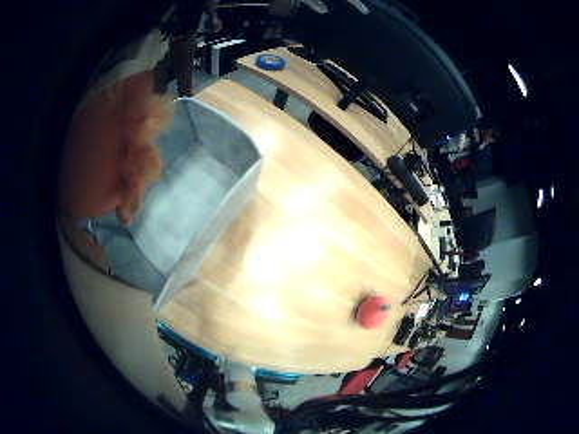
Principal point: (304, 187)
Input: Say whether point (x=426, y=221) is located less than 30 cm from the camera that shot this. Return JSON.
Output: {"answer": false}
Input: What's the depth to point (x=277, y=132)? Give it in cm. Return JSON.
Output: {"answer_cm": 41.3}
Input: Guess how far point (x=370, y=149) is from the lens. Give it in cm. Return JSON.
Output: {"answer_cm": 47.2}
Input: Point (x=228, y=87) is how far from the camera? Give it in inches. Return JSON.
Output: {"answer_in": 15.2}
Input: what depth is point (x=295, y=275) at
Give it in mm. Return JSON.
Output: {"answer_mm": 328}
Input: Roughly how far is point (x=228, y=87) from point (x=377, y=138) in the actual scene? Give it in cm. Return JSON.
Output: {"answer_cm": 64.4}
